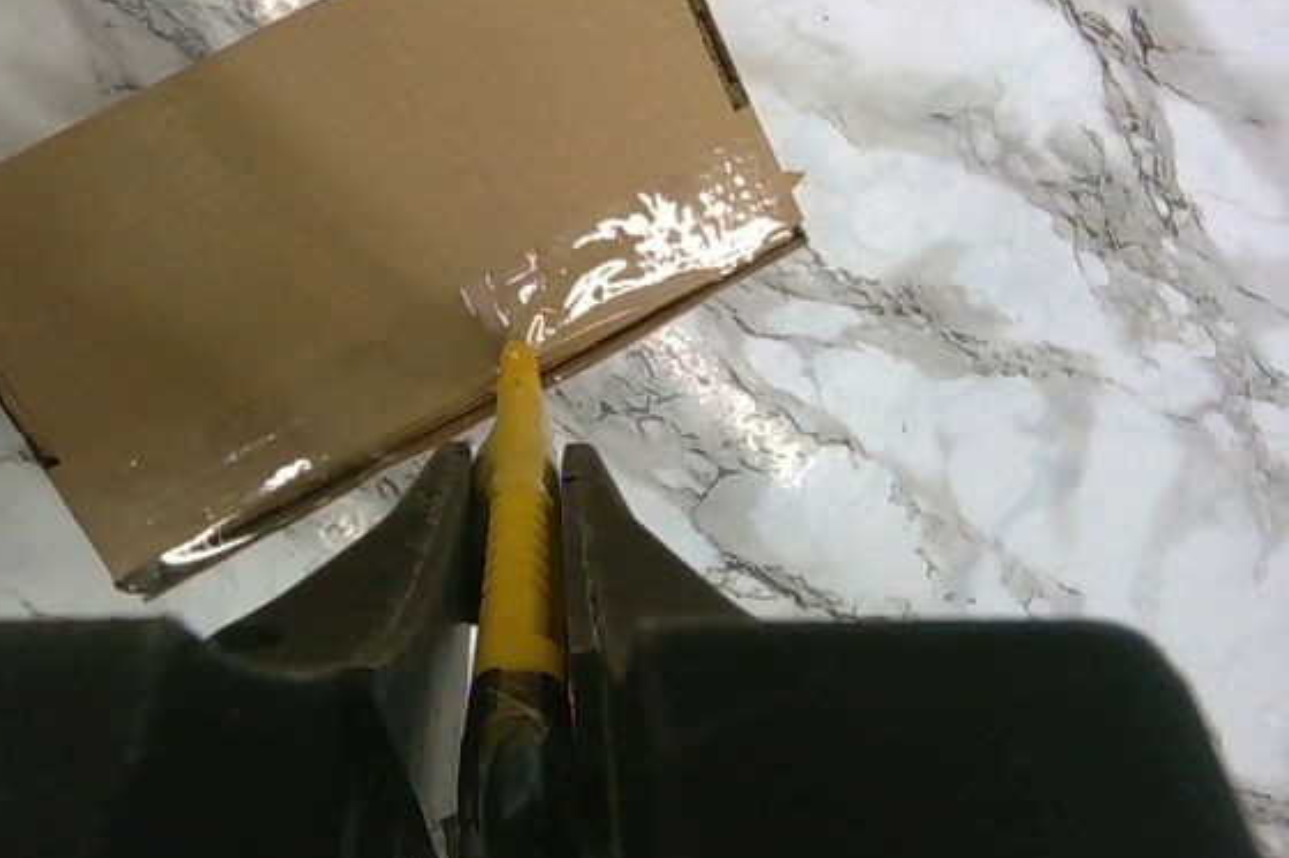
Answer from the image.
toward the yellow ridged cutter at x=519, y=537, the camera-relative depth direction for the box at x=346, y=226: closer
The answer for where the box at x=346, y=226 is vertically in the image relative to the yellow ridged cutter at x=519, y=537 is up.
